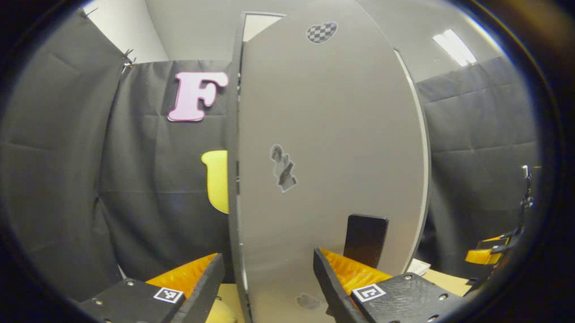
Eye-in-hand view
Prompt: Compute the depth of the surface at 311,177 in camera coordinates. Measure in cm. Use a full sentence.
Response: From the viewpoint of this photo, the surface at 311,177 is 19.1 cm away.

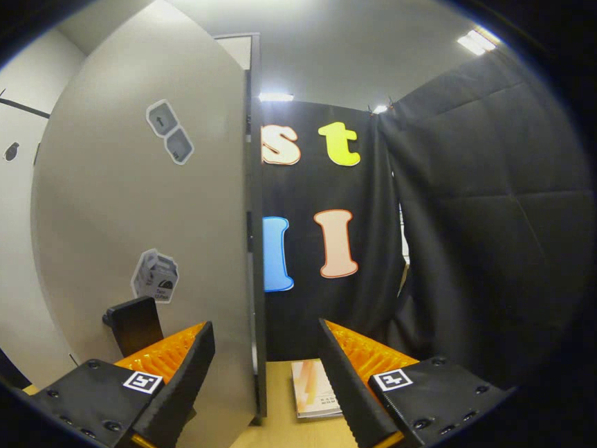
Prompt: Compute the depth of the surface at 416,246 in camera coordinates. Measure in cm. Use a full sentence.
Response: From the viewpoint of this photo, the surface at 416,246 is 83.4 cm away.

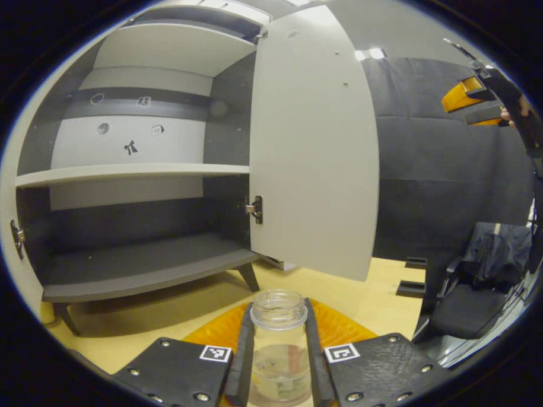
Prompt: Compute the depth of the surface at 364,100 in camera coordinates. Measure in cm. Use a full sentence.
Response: From the viewpoint of this photo, the surface at 364,100 is 19.8 cm away.

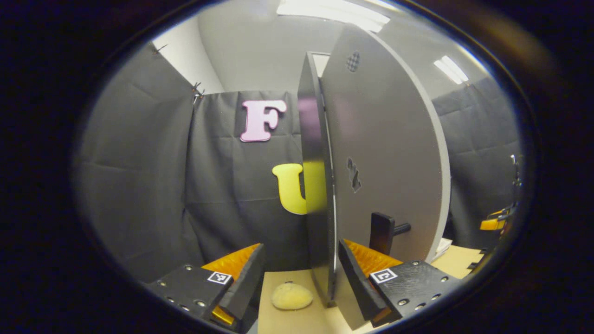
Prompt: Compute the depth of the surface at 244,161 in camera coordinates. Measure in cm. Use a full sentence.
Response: From the viewpoint of this photo, the surface at 244,161 is 76.5 cm away.

